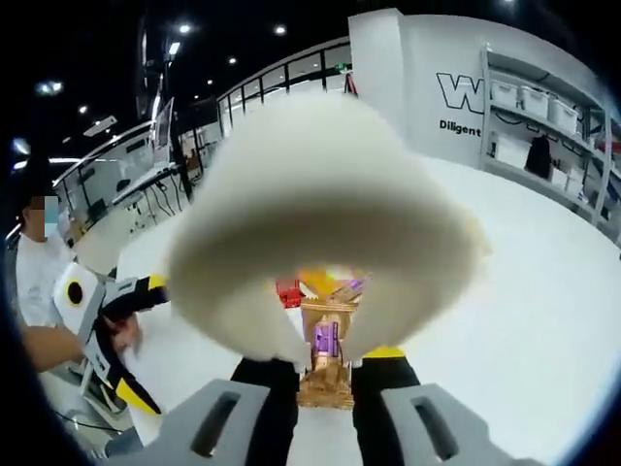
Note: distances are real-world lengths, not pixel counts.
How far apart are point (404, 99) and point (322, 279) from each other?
2422mm

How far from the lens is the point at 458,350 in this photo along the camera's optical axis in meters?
0.148

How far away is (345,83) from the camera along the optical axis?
1.929 meters

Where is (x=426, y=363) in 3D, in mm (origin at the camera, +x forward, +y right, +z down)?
(148, 97, 112)

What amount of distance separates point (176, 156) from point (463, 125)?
8.561 ft

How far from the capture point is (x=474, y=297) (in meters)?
0.196

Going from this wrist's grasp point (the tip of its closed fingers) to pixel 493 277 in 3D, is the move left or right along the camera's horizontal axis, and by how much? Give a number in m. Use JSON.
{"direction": "right", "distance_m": 0.235}

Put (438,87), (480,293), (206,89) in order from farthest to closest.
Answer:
1. (206,89)
2. (438,87)
3. (480,293)

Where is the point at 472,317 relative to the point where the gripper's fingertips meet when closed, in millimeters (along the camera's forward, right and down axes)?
(47, 159, 30)

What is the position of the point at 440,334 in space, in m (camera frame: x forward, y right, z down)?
(0.170, 0.122, 0.094)

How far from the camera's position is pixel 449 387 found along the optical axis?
0.121 metres

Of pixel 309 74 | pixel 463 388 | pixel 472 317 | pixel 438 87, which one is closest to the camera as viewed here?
pixel 463 388

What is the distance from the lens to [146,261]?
0.314 meters

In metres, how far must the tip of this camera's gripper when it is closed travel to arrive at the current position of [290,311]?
0.102

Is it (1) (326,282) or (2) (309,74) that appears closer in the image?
(1) (326,282)

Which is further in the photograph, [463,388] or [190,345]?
[190,345]

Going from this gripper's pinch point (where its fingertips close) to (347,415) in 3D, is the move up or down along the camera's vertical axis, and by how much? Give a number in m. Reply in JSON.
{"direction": "down", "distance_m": 0.084}

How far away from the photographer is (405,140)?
2.048 meters

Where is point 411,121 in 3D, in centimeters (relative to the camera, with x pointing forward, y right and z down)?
(196.4, 107.6, -143.7)

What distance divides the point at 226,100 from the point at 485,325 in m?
6.603

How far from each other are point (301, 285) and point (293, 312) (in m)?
0.034

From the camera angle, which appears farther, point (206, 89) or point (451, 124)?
point (206, 89)

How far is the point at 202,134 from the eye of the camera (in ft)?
11.719

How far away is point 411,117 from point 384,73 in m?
0.638

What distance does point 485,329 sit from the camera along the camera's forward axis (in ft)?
0.516

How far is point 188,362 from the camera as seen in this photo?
0.158m

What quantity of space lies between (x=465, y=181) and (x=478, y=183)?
6.1 cm
